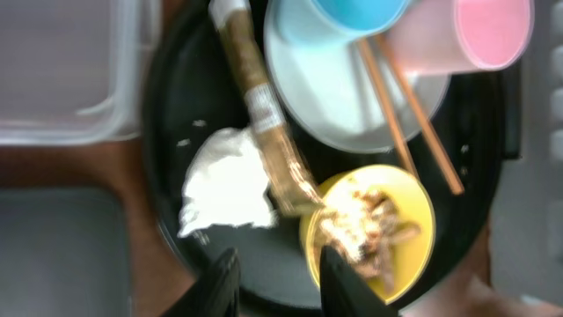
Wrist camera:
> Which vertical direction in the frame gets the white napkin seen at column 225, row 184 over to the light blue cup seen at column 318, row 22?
up
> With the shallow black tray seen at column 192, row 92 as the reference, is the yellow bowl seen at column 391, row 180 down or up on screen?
down
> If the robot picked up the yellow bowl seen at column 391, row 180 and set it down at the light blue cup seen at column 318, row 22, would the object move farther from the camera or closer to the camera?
closer
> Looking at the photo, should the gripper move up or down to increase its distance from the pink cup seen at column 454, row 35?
down
